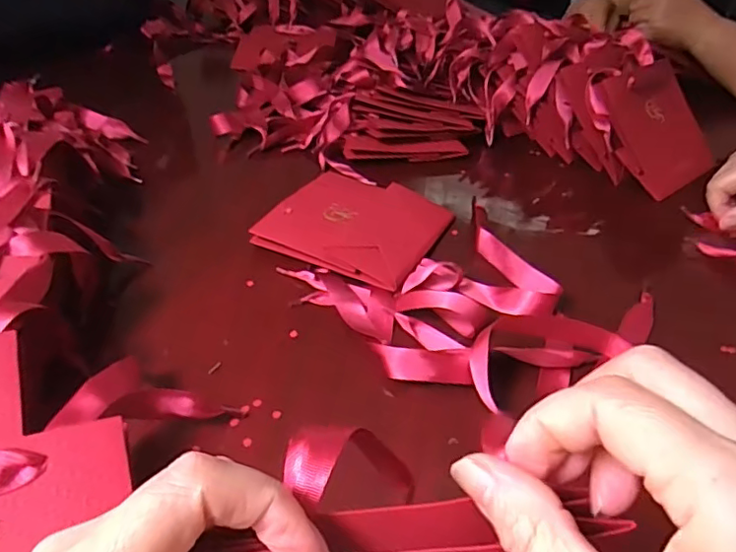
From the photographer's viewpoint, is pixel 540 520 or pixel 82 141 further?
pixel 82 141

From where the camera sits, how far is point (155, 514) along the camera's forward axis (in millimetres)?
140

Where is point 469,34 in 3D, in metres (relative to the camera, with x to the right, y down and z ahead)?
(0.131, -0.311, 0.739)

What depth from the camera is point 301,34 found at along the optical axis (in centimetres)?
92.2

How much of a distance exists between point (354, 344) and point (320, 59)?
554 millimetres

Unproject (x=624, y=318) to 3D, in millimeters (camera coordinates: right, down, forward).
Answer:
(201, 34, 450)

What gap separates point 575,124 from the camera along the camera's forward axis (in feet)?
2.087

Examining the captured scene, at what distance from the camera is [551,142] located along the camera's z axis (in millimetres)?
663

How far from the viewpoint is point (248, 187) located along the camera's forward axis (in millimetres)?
588

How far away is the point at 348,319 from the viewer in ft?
1.405

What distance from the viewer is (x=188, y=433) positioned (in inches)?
13.97

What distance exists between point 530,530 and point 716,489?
1.75 inches

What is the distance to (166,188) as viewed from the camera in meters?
0.584

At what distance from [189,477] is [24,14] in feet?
2.880

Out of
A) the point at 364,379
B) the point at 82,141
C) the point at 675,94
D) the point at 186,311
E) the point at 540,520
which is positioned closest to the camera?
the point at 540,520

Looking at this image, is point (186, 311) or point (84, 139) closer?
point (186, 311)

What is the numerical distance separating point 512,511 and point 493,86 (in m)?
0.609

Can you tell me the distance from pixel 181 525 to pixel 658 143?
2.029ft

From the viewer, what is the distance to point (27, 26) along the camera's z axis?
800 mm

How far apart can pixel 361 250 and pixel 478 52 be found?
36.9cm

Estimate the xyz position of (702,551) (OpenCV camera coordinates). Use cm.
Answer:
(7.0, 5.7, 12.0)

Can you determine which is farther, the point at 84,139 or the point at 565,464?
the point at 84,139

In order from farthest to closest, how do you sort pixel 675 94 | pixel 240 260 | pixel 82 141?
pixel 675 94 > pixel 82 141 > pixel 240 260
